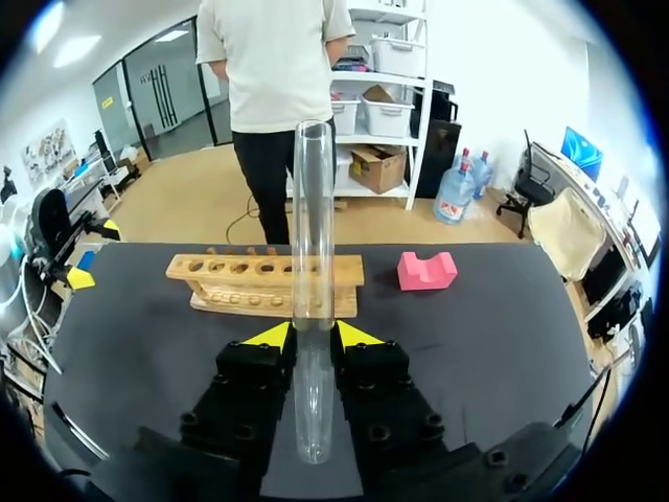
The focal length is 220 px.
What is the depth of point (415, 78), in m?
0.935
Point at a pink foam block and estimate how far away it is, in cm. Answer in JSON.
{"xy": [435, 272], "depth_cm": 29.0}
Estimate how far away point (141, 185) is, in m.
2.356
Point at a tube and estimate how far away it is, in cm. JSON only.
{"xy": [312, 187], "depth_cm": 11.6}
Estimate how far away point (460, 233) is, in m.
1.428
